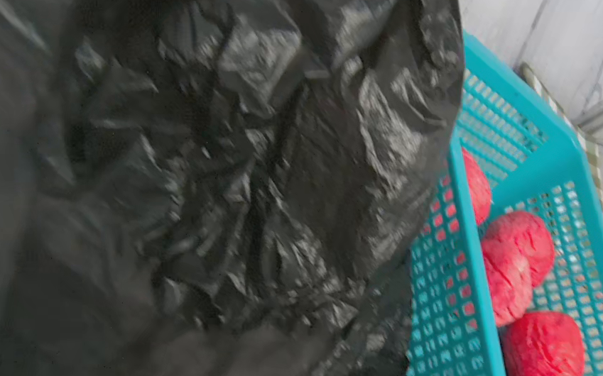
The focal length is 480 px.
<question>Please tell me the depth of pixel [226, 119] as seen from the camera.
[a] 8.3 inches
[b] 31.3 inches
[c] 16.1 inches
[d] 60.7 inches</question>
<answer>a</answer>
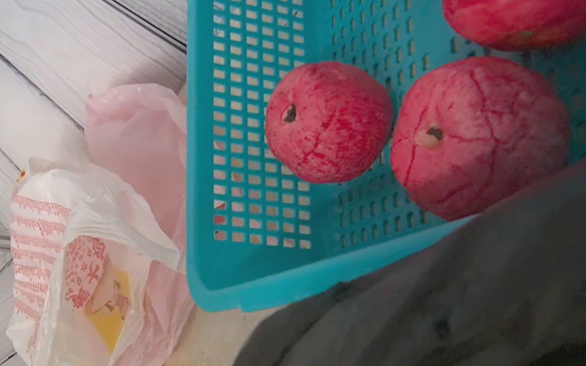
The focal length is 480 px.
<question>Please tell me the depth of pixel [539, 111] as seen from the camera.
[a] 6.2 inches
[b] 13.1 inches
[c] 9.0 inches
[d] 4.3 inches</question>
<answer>c</answer>
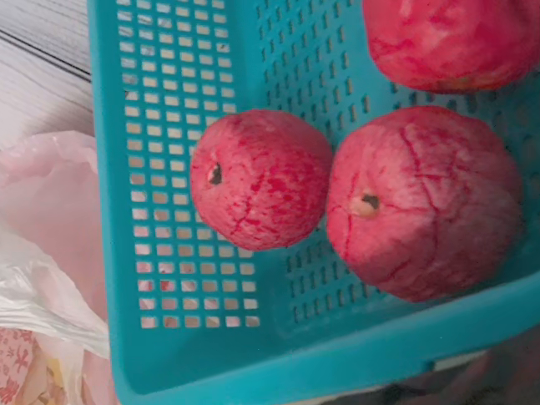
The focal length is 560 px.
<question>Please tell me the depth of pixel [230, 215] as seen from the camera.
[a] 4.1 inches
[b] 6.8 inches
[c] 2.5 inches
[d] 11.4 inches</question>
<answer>d</answer>
